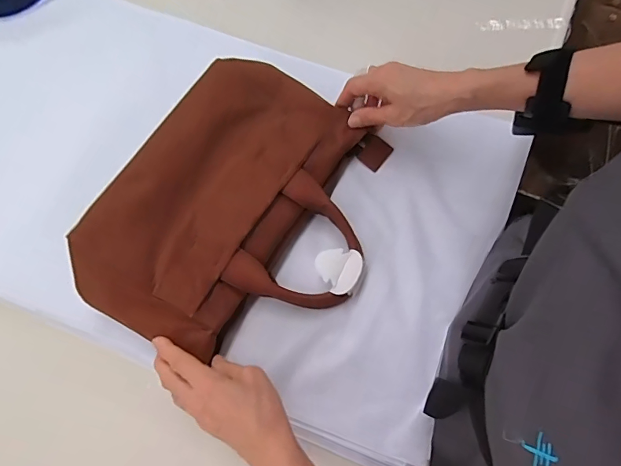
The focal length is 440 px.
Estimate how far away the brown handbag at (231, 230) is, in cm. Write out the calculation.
Edge pixels: (339, 106), (142, 338)
Physical span ≈ 30.4 cm
Apparent span = √((339 - 142)² + (338 - 106)²) = 304 px
Distance from the camera = focal length × physical span / apparent span = 440 × 30.4 / 304 = 44.0 cm
